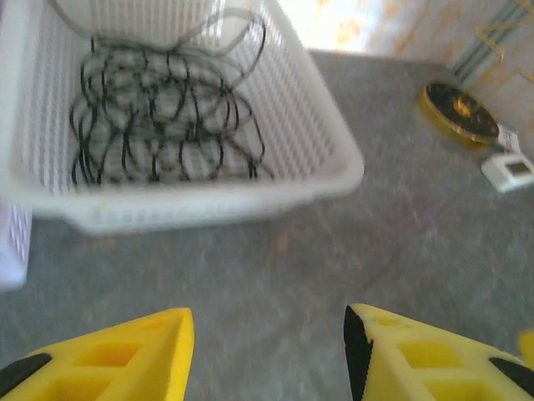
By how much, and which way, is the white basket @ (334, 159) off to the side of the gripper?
0.059 meters right
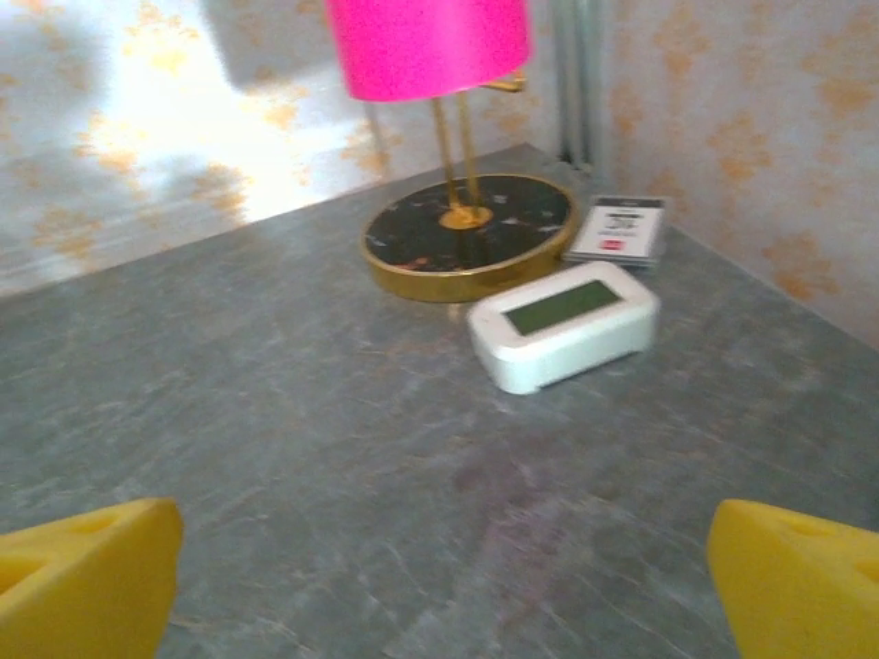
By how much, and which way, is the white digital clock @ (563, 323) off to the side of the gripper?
0.058 meters right
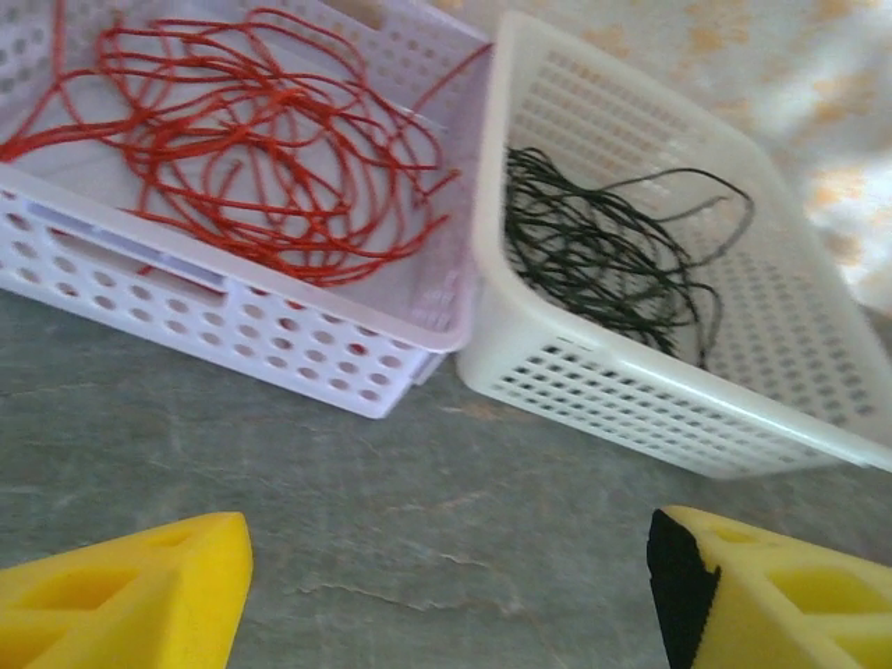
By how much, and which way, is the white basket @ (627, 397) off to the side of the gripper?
0.089 meters right
